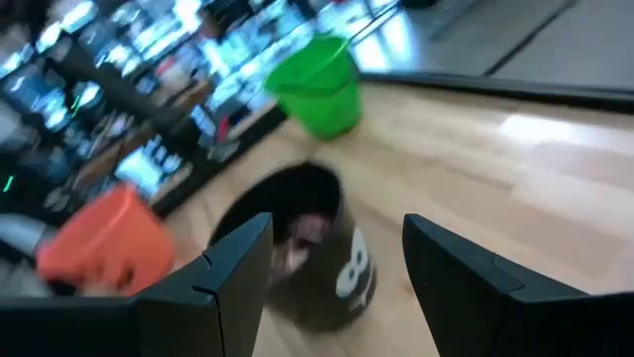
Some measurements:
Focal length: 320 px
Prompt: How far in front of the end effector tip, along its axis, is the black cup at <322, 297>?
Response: 0.12 meters

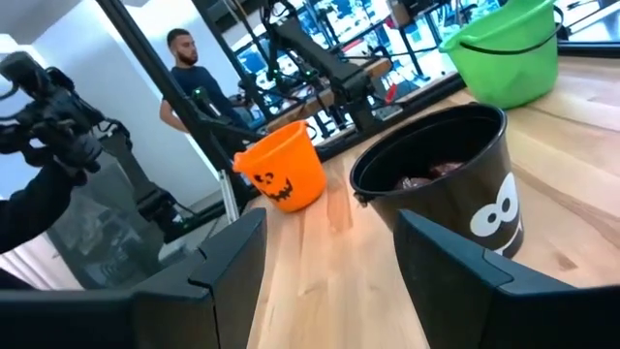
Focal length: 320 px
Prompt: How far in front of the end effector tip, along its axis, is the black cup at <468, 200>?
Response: 0.12 meters

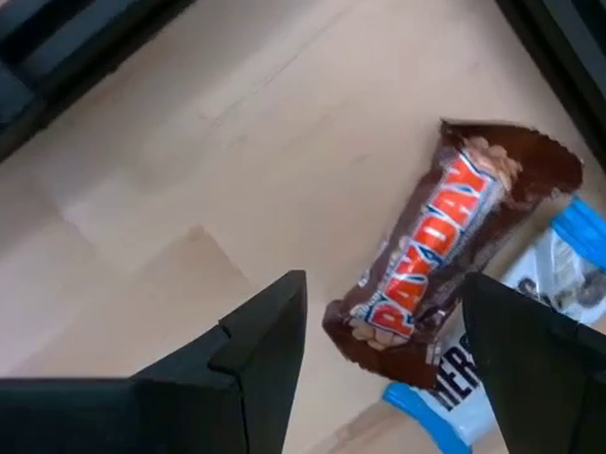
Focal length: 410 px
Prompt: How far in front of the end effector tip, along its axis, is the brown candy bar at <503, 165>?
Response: 0.02 meters

